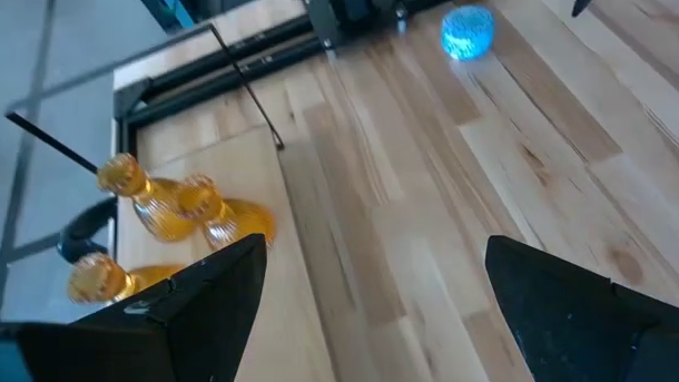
### Give an estimate of the distance between point (562, 101) and point (625, 307). Use m.
0.414 m

### Camera distance of point (92, 78)? Use m.
Somewhere near 2.103 m.

### how about point (602, 294), is it farther than 0.16 m from the camera
No.

### Depth-wise, point (448, 372) or point (189, 128): which comes first?
Point (448, 372), by the look of it.

